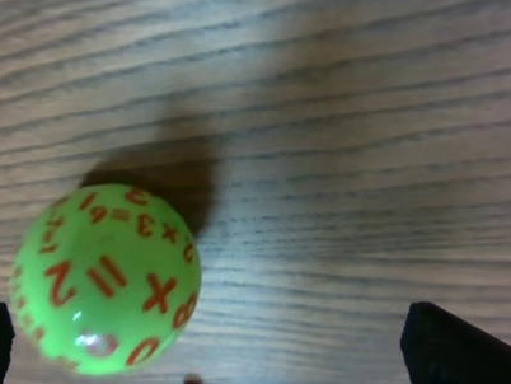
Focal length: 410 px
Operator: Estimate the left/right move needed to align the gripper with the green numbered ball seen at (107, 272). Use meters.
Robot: From here, 0.027m left.
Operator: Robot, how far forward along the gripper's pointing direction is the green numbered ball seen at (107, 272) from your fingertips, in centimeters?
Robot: 2.5cm in the pointing direction.
